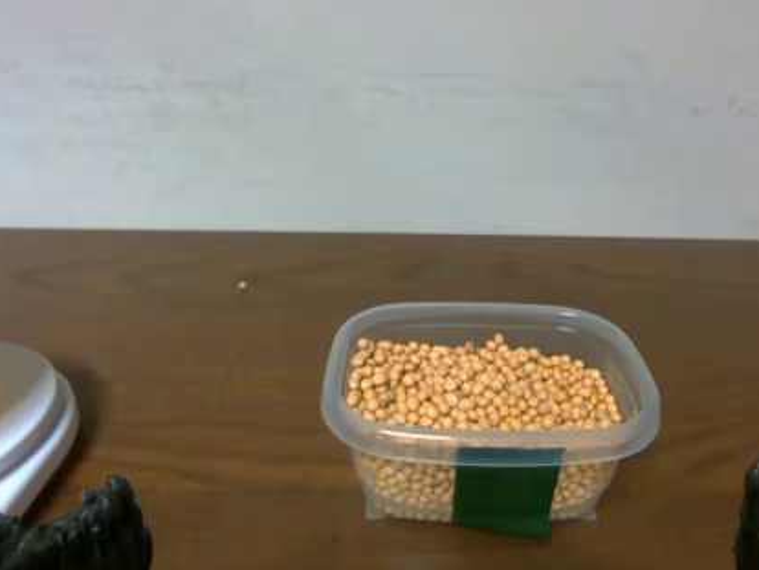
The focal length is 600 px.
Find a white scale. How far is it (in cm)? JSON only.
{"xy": [0, 464], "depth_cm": 28.0}
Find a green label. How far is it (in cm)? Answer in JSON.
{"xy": [501, 493], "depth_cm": 27.2}
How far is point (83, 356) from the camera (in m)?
0.417
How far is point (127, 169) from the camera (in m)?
0.575
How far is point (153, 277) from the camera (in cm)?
52.3
